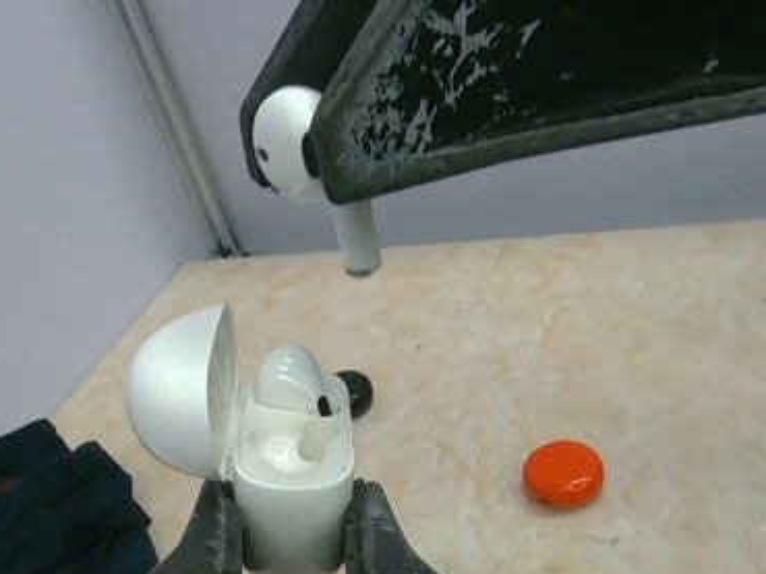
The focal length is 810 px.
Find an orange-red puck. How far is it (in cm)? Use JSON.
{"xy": [562, 471], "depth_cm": 49.9}
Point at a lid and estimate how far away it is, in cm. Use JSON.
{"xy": [185, 367], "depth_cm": 13.3}
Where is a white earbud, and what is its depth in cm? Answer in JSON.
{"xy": [280, 127], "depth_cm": 11.1}
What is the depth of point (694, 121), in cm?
12.0
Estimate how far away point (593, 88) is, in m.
0.12
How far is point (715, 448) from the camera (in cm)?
49.9
